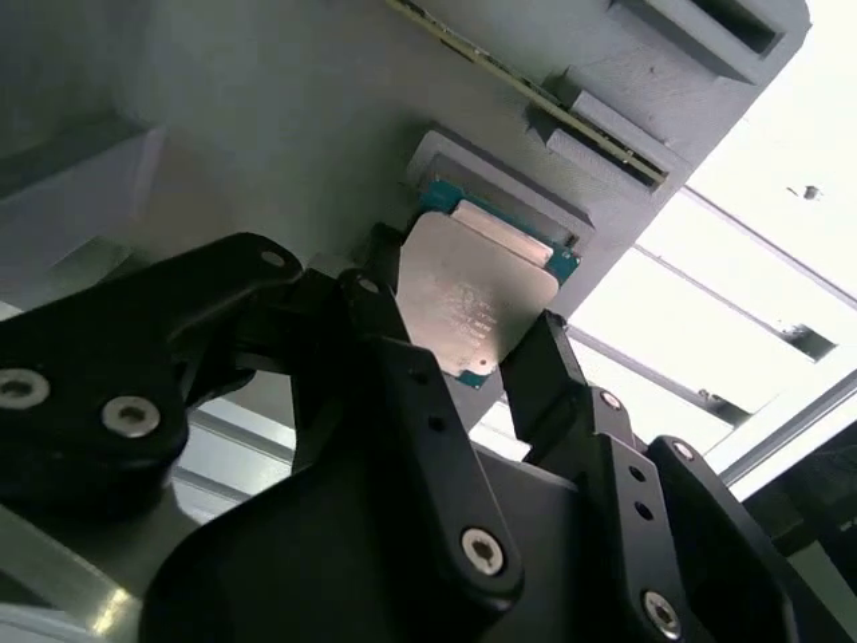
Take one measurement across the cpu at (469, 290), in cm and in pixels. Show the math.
Real size ≈ 4.1 cm
Edges: (399, 251), (530, 324)
Size in pixels = √((530 - 399)² + (324 - 251)²) = 150 px
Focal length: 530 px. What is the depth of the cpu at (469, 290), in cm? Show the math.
Distance = focal length · real size / size in pixels = 530 · 4.1 / 150 = 14.5 cm
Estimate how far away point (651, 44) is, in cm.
13.8
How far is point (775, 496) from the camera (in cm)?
139.0
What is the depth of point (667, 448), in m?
0.110
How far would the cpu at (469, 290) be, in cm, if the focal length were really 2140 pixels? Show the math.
Distance = focal length · real size / size in pixels = 2140 · 4.1 / 150 = 58.5 cm
